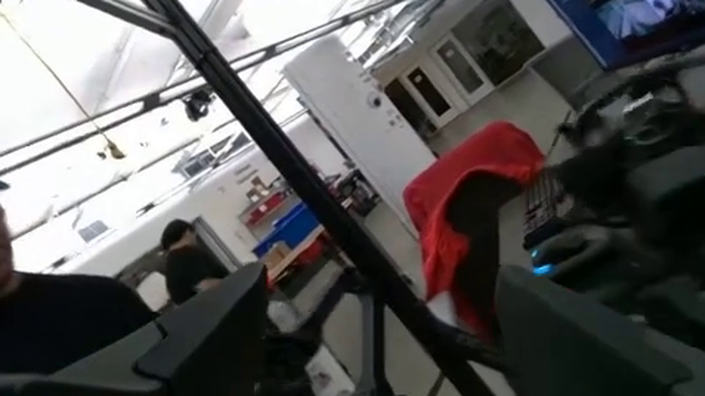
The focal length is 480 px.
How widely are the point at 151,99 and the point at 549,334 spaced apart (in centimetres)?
317.7

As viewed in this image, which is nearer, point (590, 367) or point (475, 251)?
point (590, 367)

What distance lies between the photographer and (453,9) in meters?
5.182

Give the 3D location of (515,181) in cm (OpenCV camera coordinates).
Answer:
(53.7, -5.6, 160.4)

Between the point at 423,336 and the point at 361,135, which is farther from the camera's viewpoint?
the point at 361,135

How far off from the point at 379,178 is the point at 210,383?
453.9cm

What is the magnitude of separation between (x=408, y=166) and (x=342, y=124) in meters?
0.750

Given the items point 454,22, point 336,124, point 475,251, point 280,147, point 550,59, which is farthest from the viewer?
point 454,22

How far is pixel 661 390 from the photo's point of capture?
0.194ft

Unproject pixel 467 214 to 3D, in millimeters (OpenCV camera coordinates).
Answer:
(396, 59, 1669)

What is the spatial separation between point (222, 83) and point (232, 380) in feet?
2.043

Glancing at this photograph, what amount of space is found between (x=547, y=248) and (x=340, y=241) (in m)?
0.550

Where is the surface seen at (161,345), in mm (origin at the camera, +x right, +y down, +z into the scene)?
(-27, 21, 67)

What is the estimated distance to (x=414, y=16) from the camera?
5215mm

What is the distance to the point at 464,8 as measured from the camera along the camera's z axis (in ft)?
16.952

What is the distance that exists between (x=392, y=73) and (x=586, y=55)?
121.79 inches

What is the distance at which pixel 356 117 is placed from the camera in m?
4.563

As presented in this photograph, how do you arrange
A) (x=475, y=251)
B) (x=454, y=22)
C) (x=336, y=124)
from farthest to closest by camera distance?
(x=454, y=22) → (x=336, y=124) → (x=475, y=251)

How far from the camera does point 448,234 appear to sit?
64.80 inches

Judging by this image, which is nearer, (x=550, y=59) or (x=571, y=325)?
(x=571, y=325)

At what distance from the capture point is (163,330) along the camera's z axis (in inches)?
2.82

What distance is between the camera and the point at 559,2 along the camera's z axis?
1.229 m

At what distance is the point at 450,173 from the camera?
66.49 inches
